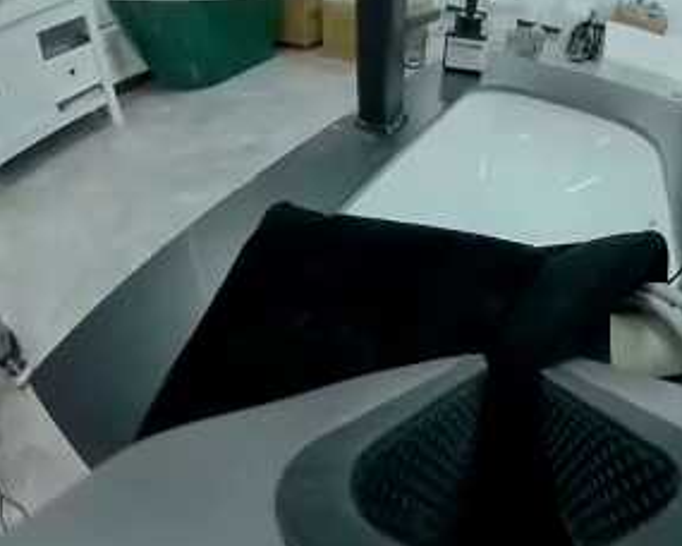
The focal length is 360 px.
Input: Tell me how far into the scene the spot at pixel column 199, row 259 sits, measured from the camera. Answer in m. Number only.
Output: 0.301
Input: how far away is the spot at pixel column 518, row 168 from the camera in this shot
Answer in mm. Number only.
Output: 358
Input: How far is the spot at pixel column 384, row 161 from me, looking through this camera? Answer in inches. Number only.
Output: 14.3
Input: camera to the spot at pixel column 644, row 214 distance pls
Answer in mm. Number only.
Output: 276
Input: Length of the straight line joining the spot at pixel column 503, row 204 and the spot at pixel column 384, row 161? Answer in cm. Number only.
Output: 13.1
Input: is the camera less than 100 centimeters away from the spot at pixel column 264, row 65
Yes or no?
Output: No
